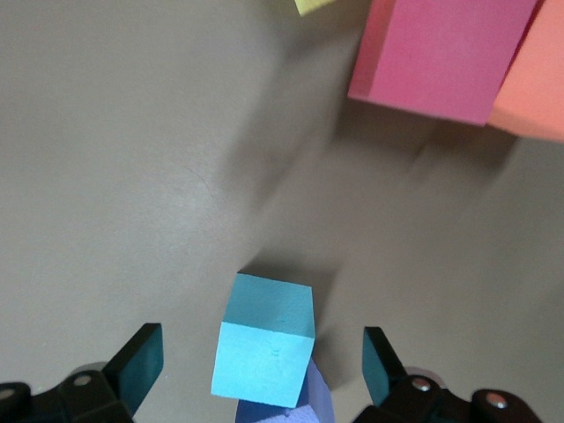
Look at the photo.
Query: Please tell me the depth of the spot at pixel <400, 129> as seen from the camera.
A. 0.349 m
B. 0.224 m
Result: B
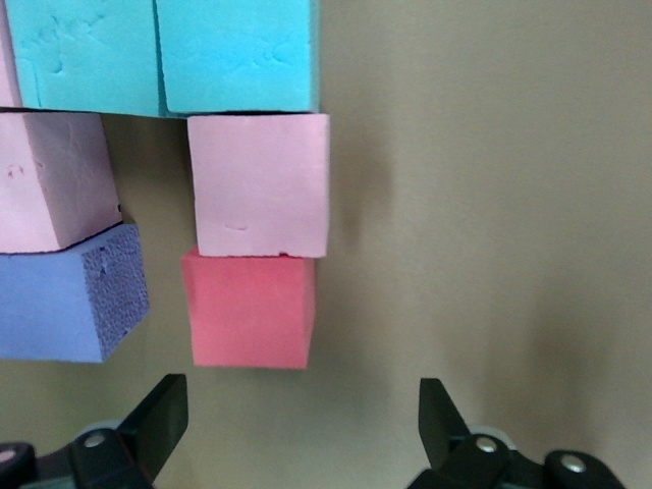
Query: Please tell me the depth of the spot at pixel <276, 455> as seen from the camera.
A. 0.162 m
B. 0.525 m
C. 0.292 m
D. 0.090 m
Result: C
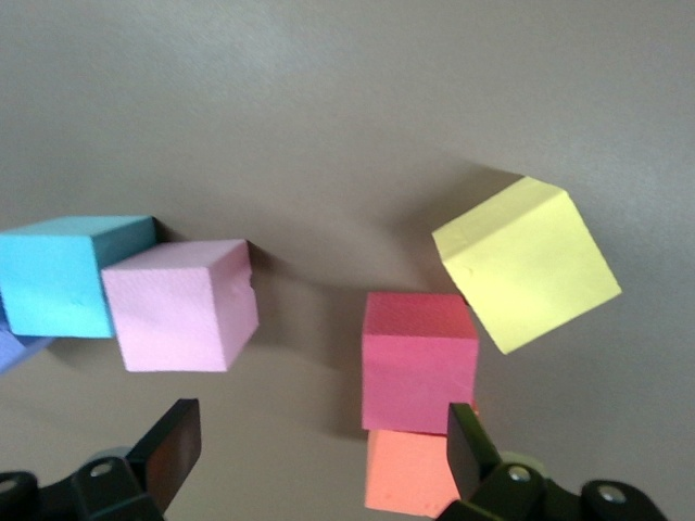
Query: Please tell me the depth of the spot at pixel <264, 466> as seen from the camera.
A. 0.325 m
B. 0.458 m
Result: A
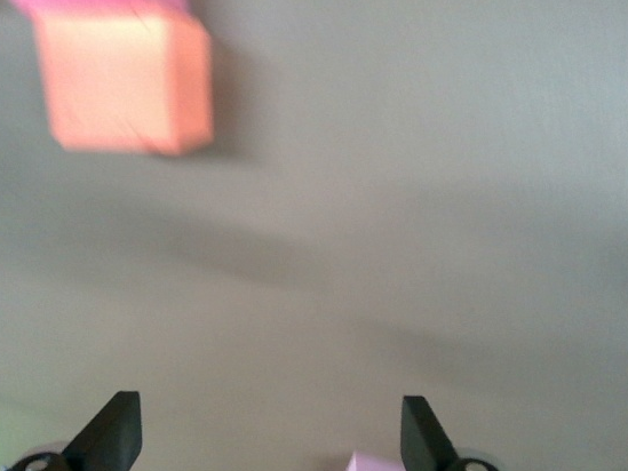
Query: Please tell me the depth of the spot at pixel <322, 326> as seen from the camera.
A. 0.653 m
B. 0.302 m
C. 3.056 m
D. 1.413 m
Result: B
